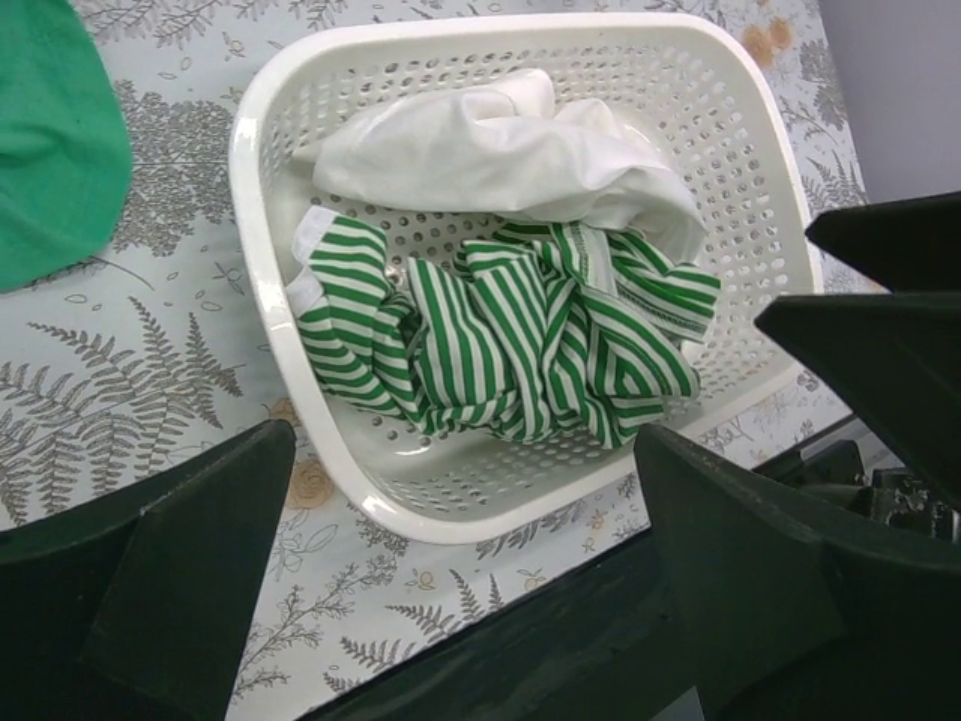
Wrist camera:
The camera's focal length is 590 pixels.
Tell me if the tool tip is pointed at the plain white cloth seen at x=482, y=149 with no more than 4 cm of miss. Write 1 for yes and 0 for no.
1
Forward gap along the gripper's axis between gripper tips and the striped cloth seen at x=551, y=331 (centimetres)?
Approx. 11.4 cm.
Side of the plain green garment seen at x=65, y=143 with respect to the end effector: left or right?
Pretty sure it's left.
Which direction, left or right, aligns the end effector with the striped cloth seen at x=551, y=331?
Pretty sure it's right.
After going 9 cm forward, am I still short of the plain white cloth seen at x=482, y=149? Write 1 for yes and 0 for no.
1
